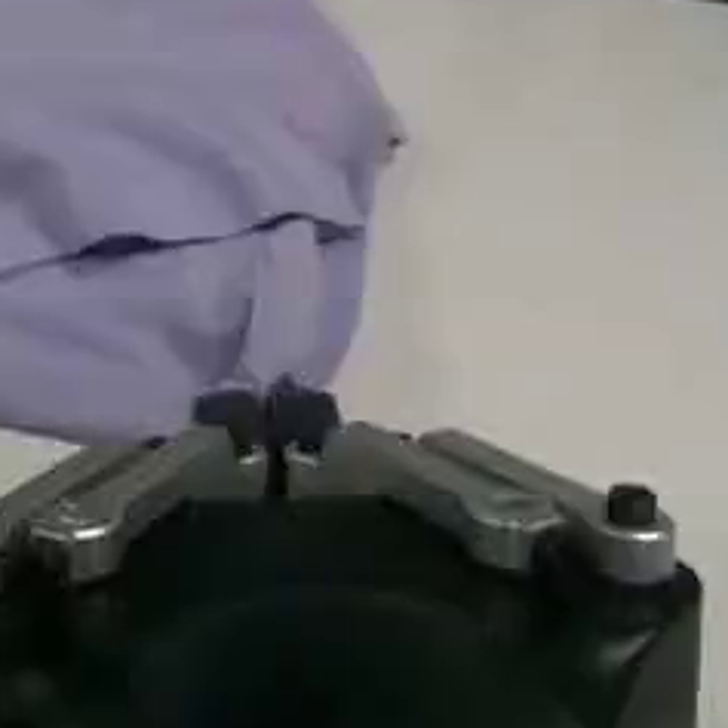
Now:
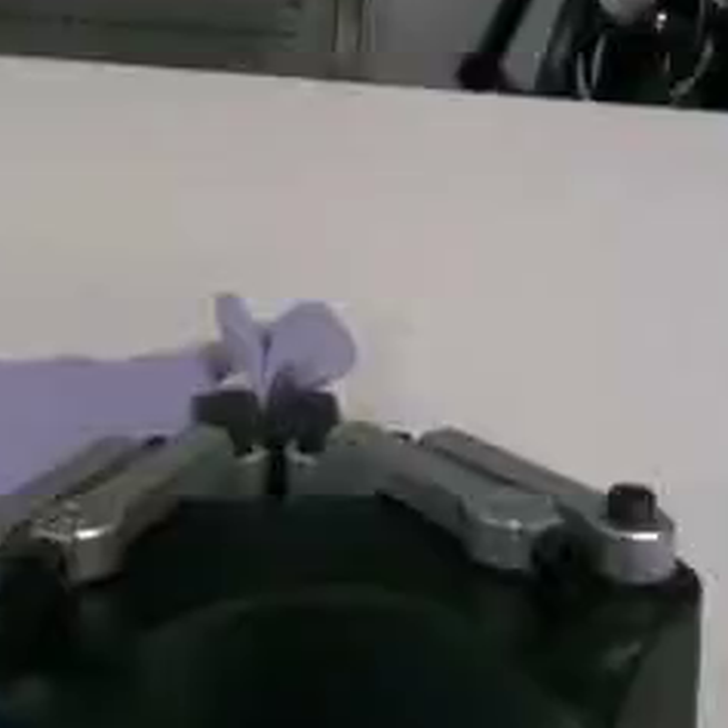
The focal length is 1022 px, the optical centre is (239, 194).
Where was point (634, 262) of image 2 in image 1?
[410, 12]
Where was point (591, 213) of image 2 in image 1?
out of view
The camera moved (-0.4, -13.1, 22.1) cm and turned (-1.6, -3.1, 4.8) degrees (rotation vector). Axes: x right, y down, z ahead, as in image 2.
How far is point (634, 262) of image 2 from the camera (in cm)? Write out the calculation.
Match in image 1: (410, 12)
Lens distortion: small
Corrected for the turn = (410, 12) rotated by (1.6, 3.1, -4.8) degrees = (451, -36)
Shift in y = -36 - 262 = -298 px
Pixels from centre = -36 - 194 = -230 px
Depth = (focal length × move down - pixels from centre × move ahead) / shift = (1022 × (-13.1) - (-230) × 22.1) / (-298) = (-13388.2 - (-5083)) / (-298) = -8305.2 / (-298) = 27.9 cm
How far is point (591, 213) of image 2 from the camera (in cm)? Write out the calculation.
Match in image 1: out of view, so can't triangulate
Depth ≈ 30.0 cm
